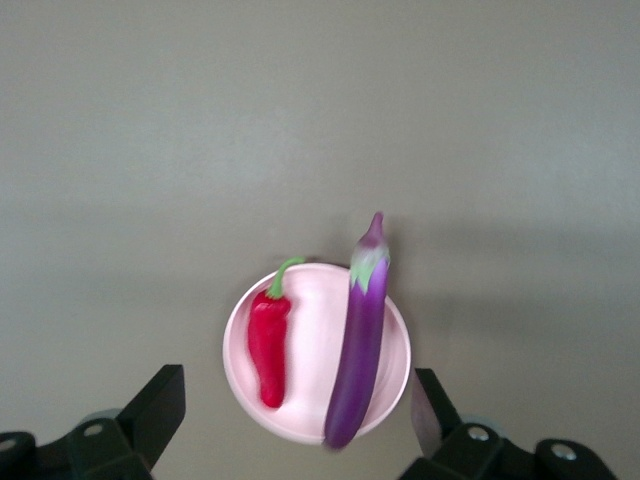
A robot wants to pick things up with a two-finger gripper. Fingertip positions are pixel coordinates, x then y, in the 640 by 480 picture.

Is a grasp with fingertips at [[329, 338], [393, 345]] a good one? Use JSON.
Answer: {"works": true}

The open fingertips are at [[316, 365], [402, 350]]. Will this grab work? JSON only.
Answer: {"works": true}

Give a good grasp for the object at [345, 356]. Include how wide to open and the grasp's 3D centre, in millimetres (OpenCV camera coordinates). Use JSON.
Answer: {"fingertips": [[333, 333], [391, 343]], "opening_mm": 59, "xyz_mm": [39, 93, 385]}

